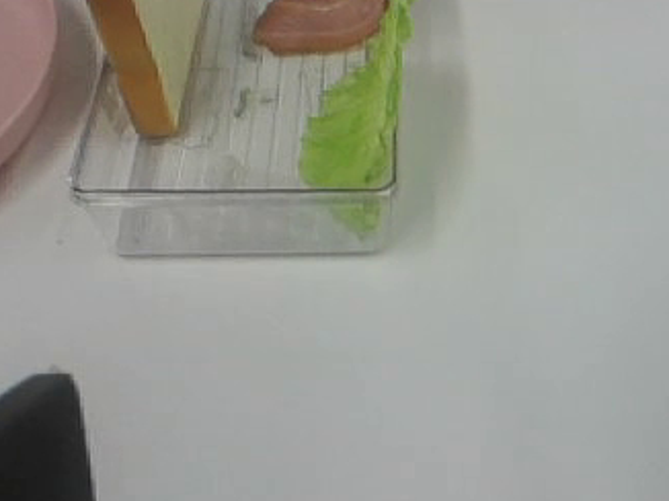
To line the gripper up with the bacon strip, it needs to move 0.049 metres left.
Depth-wise, along the approach, the bacon strip lies in front of the fingers by 0.425 metres.
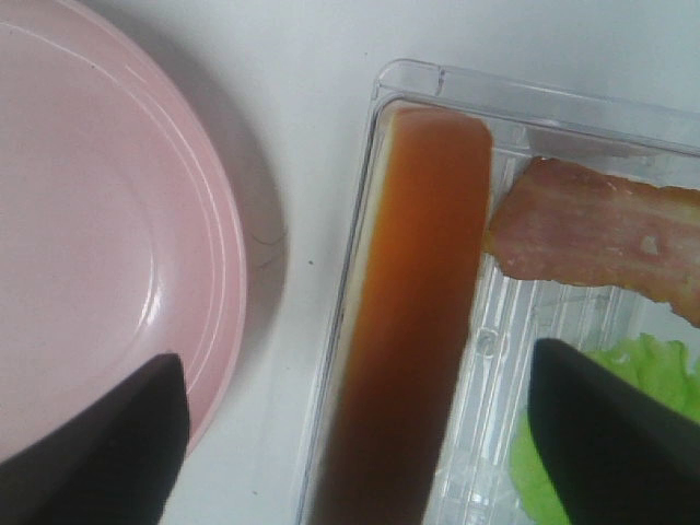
To line the gripper up with the bacon, it needs to move 0.089 metres right.
Depth-wise, along the approach, the bacon lies in front of the fingers by 0.101 metres.
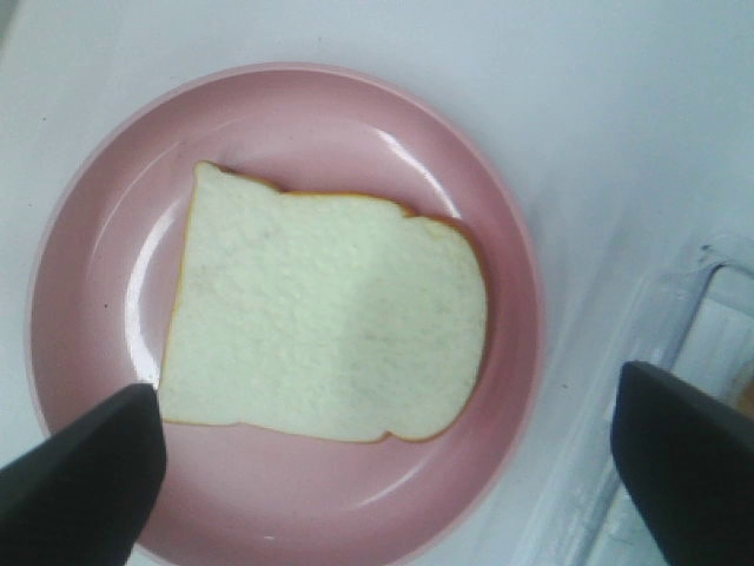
To line the gripper up with the bread, it needs to move 0.017 metres left.
Depth-wise, along the approach, the bread lies in front of the fingers by 0.121 metres.
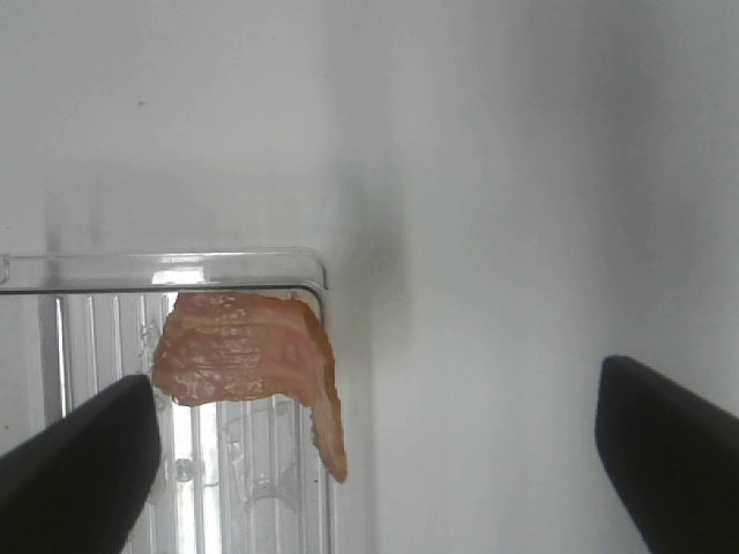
To line the gripper up with the bacon, it needs to move 0.057 metres left.
Depth-wise, along the approach, the bacon lies in front of the fingers by 0.116 metres.
